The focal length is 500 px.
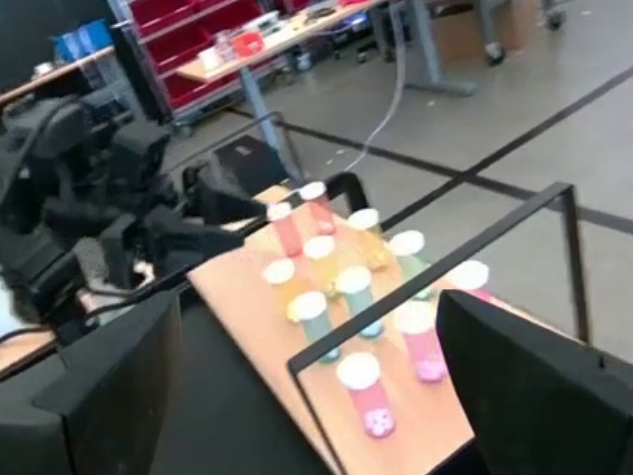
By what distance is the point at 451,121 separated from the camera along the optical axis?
292.7cm

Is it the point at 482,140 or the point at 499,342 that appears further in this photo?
the point at 482,140

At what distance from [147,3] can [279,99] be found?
1347 millimetres

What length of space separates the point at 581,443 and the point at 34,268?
60.0 centimetres

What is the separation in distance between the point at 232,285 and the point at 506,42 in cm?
347.4

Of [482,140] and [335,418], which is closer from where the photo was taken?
[335,418]

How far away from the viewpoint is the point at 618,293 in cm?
157.0

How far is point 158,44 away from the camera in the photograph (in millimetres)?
3989

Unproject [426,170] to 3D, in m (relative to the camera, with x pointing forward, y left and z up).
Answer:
(2.549, -0.536, 0.333)

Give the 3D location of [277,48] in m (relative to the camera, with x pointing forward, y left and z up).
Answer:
(2.433, 0.195, 0.934)

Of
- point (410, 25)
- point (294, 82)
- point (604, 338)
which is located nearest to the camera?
point (604, 338)

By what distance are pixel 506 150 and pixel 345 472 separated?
236.4 centimetres

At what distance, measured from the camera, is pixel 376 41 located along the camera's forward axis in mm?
4284

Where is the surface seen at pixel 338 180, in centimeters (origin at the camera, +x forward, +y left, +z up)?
(73.5, -2.9, 8.4)

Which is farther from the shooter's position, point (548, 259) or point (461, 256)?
point (548, 259)

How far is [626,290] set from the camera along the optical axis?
157.3 cm

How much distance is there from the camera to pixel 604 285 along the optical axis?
1607mm

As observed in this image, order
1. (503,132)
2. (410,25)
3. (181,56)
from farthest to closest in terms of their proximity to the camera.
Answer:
(181,56), (410,25), (503,132)

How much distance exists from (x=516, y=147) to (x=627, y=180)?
1.811 ft

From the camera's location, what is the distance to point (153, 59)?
4.01m

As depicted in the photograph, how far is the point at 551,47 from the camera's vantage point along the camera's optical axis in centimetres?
335.0

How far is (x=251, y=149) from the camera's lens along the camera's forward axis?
9.616 ft

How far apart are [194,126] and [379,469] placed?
4431 mm
